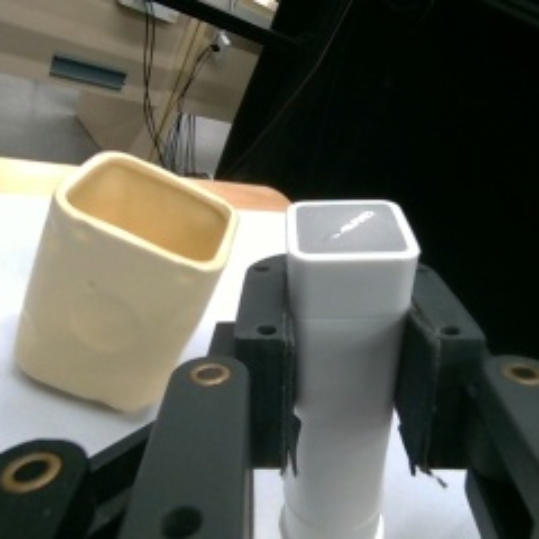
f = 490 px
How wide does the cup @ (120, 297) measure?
3.1 inches

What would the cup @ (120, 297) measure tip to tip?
5.1 inches

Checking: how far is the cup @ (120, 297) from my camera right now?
8.7 inches

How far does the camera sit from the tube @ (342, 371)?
3.6 inches

